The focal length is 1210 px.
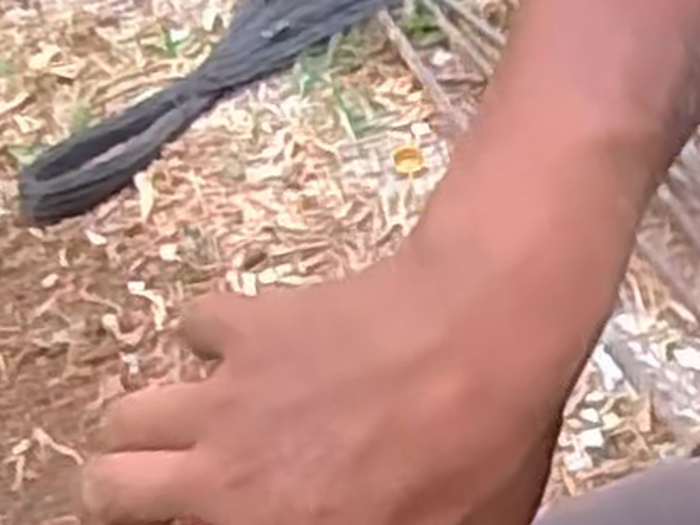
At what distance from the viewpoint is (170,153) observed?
1054mm

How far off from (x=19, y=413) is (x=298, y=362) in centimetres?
58.6

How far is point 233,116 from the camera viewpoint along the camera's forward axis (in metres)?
1.09

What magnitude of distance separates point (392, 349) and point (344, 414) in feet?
0.07

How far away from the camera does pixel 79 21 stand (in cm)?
121.8

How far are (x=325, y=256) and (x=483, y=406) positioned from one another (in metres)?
0.66

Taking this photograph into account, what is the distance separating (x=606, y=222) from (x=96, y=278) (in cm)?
70.4

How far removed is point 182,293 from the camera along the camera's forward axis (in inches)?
36.76

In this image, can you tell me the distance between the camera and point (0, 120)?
1.11m

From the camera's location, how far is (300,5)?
45.82 inches

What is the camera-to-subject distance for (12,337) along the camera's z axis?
0.91 metres

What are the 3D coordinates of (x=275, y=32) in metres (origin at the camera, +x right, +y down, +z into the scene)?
(-0.071, -0.218, 1.145)

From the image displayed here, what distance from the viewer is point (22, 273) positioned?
96.3 centimetres

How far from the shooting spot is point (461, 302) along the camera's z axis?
0.984 feet

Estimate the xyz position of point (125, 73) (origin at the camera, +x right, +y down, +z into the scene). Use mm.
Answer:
(-215, -182, 1162)

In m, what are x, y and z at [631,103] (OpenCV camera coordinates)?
(0.073, -0.041, 0.313)
